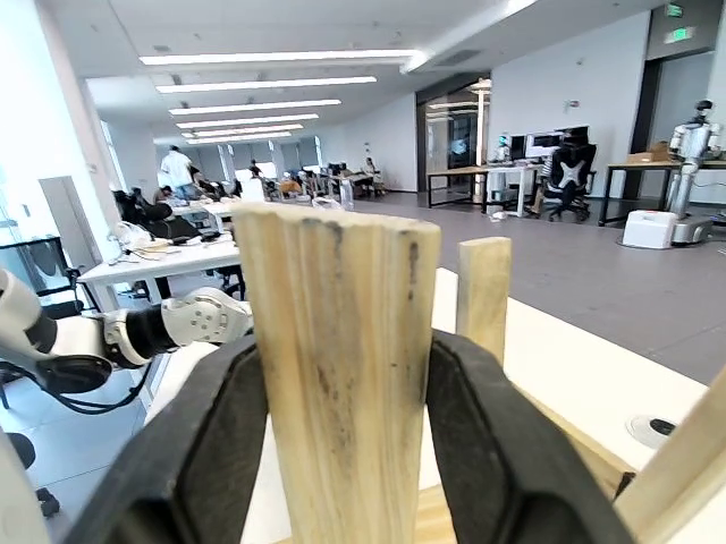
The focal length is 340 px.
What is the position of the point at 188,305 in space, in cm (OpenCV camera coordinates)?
(-20.2, 0.3, 41.5)

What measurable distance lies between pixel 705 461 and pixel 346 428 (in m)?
0.125

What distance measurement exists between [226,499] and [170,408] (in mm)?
20

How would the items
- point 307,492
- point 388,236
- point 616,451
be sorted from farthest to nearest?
point 616,451 > point 307,492 > point 388,236

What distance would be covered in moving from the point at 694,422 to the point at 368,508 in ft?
0.379

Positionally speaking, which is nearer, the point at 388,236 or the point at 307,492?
the point at 388,236

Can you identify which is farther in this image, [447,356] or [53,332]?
[53,332]

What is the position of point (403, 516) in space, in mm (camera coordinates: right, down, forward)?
(13, 60, 96)

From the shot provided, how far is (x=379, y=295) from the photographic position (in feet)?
0.240

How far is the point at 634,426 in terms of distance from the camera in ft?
1.162

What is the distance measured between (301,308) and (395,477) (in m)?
0.052

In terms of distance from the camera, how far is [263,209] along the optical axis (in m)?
0.072

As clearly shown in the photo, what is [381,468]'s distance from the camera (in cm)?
8.9

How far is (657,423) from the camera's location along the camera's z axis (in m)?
0.354

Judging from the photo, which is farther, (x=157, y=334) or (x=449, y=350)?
(x=157, y=334)

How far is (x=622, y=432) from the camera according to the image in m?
0.351

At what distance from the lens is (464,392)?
0.216ft

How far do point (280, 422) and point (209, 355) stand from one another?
2.6 cm

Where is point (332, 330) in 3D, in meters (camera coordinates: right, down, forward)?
(-0.005, 0.006, 0.076)

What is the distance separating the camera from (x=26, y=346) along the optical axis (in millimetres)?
340

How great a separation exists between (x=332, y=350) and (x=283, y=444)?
0.032m

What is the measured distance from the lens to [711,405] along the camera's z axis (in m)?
0.111

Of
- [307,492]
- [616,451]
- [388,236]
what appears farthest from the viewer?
[616,451]
